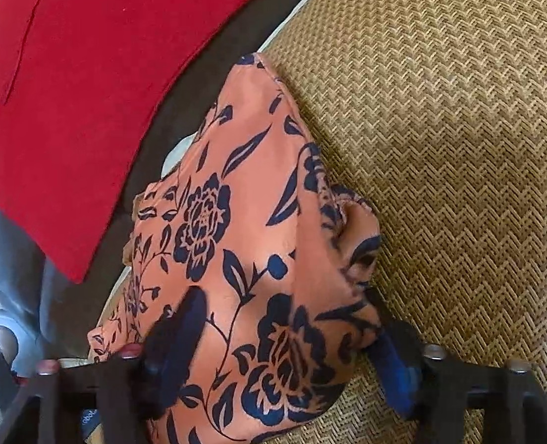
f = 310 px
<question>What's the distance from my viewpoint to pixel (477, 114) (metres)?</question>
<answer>I'd say 0.109 m.</answer>
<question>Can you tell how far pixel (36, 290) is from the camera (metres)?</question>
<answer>Roughly 0.630 m.</answer>
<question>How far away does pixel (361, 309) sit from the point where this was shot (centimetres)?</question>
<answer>8.4 cm or so.</answer>
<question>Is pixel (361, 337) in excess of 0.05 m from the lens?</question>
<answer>yep</answer>
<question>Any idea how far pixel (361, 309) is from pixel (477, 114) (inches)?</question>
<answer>Looks like 4.0 in.</answer>
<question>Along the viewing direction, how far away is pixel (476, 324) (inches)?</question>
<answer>Maybe 3.7 in.</answer>
